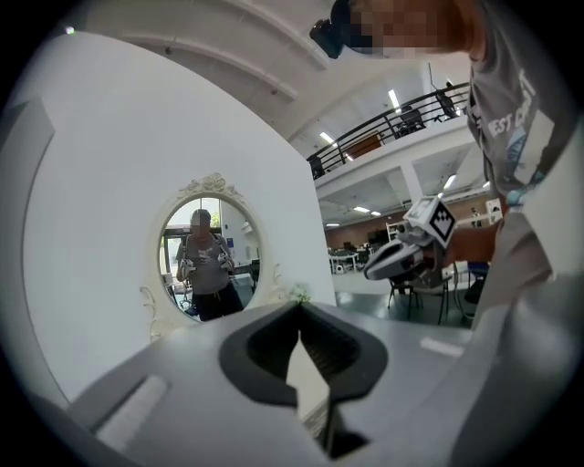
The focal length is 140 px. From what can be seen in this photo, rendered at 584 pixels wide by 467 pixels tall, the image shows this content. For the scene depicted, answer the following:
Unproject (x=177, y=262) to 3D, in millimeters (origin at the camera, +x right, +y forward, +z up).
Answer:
(-473, 453, -115)

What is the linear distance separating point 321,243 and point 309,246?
181mm

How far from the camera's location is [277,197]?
86.4 cm

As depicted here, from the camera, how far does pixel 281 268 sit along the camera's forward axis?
76.0 cm

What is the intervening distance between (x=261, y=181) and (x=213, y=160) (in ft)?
0.96

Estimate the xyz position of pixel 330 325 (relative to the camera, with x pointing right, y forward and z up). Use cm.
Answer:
(2.2, 7.3, -5.6)

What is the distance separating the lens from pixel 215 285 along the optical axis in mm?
552

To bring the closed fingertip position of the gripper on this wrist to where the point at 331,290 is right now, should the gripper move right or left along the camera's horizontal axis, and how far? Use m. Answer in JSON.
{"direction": "right", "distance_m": 0.318}

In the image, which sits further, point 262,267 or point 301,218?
point 301,218

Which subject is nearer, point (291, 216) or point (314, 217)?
point (291, 216)

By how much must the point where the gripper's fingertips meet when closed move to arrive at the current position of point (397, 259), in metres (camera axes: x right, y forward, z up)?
(0.170, 0.093, 0.009)

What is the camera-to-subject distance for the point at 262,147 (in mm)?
863

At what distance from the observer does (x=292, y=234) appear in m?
0.89

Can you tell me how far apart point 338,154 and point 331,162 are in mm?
468

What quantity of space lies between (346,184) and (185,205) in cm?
332.6

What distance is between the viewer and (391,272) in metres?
0.21

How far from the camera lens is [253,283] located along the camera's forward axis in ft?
2.20

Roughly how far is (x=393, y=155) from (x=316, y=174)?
2056 mm

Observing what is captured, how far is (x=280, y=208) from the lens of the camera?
862 millimetres

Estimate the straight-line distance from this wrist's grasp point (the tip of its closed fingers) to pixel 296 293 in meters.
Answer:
0.65

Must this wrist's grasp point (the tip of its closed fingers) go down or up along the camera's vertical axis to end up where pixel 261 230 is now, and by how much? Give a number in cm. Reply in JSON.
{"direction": "up", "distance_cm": 7.2}

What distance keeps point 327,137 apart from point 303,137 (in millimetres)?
960

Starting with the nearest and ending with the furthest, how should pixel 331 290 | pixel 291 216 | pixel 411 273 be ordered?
pixel 411 273 → pixel 291 216 → pixel 331 290

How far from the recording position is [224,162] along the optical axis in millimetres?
627

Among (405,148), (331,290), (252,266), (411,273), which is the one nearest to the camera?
(411,273)

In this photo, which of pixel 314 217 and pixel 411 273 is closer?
pixel 411 273

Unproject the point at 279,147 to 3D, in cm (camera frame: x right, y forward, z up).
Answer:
(-12.0, 101.7, 71.4)
